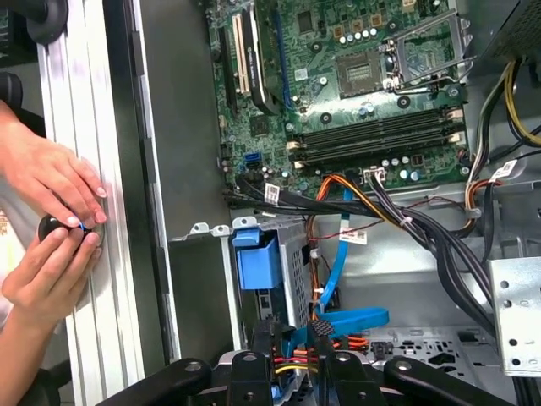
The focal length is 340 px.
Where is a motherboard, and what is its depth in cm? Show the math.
Position in the image: (347, 88)
Opposite edges: (218, 100), (464, 89)
Size in the image = √((464 - 218)² + (100 - 89)²) = 246 px
Actual size ≈ 24.9 cm
Depth = focal length · actual size / size in the image = 340 · 24.9 / 246 = 34.4 cm
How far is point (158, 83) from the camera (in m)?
0.251
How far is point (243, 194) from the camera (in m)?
0.332
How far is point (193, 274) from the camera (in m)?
0.297
